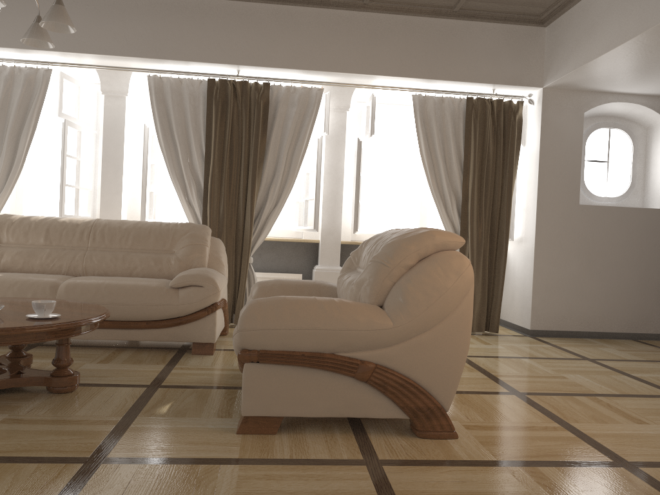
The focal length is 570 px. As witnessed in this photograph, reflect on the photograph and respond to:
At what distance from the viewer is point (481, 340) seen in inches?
195

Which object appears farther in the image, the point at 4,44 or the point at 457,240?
the point at 4,44

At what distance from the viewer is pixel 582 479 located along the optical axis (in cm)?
207

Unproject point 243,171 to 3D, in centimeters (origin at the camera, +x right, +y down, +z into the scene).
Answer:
(-78, -68, 512)

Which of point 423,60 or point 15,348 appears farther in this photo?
point 423,60

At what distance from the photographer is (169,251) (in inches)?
173

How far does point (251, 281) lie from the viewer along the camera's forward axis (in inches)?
205

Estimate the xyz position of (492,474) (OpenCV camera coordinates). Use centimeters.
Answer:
(59, 82, 207)

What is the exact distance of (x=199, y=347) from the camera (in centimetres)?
386

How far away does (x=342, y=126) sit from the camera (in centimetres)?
563

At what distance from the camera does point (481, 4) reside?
16.2 feet

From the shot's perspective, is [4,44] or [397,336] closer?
[397,336]

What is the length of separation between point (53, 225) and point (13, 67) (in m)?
1.66

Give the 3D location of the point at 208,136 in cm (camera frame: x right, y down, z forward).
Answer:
(-108, -99, 510)

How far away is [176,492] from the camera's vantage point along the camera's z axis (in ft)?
5.96

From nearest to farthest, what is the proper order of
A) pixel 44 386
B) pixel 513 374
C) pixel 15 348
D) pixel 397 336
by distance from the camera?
pixel 397 336 < pixel 44 386 < pixel 15 348 < pixel 513 374

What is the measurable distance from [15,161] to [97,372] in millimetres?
2694

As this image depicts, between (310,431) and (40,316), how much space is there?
4.49ft

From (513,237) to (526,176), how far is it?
61cm

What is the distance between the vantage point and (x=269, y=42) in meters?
5.02

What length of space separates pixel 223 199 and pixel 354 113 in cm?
181

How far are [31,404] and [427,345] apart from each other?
182 cm

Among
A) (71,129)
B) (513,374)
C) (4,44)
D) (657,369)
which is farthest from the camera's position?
(71,129)
